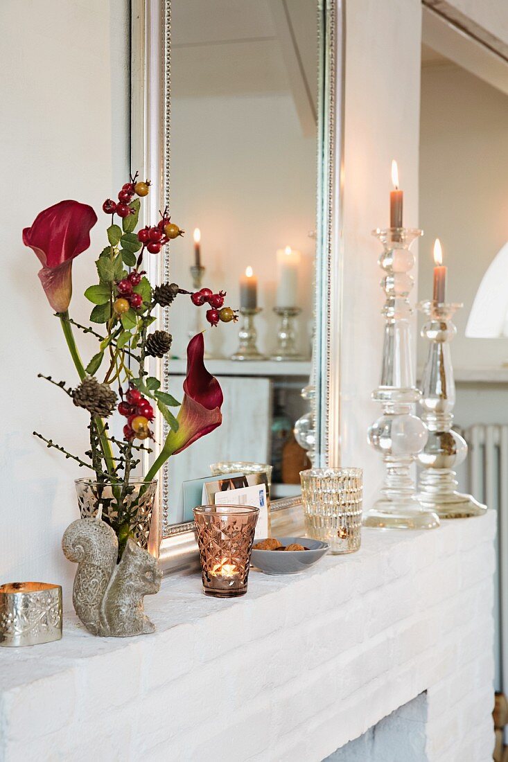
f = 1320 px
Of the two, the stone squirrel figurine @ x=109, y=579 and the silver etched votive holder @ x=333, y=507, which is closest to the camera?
the stone squirrel figurine
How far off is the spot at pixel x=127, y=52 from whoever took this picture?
1.42 metres
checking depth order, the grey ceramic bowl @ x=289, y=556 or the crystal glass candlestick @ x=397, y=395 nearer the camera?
the grey ceramic bowl
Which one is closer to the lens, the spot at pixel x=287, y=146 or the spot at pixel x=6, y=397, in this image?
the spot at pixel x=6, y=397
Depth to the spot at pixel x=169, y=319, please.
1.48 metres
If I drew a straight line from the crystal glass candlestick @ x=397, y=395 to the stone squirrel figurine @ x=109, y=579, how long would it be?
0.65 metres
